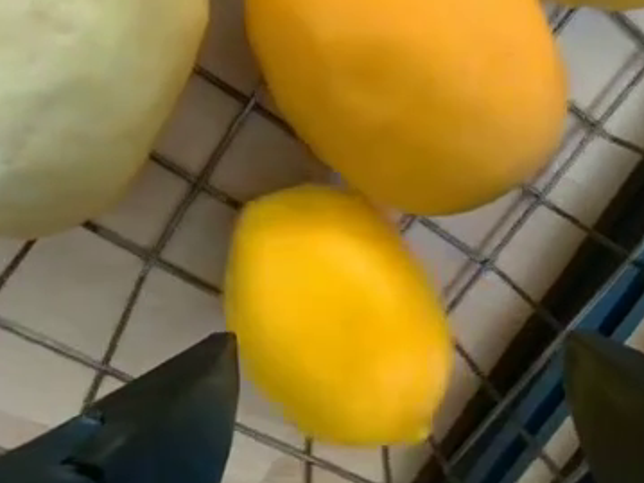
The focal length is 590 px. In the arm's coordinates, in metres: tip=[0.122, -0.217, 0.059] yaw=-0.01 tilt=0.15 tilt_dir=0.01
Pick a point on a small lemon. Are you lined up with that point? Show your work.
Small lemon: at (339, 313)
Going straight down, the gripper lands at: (376, 321)
Offset right in the picture ≈ -0.008 m
Offset up in the picture ≈ 0.002 m
Picture right, in the arm's axes = (cos(yaw), sin(yaw)) = (cos(-0.01), sin(-0.01)) = (1.000, -0.010)
Picture up, in the arm's axes = (-sin(yaw), cos(yaw)) = (0.010, 1.000)
Move = offset right × picture right + offset up × picture up = -0.008 × (1.000, -0.010) + 0.002 × (0.010, 1.000) = (-0.008, 0.002) m
Target = tip + move = (0.122, -0.217) + (-0.008, 0.002) = (0.114, -0.215) m
Distance to move = √((-0.008)² + 0.002²) = 0.008 m
Lined up (within 0.02 m)? 0.008 < 0.02, so yes
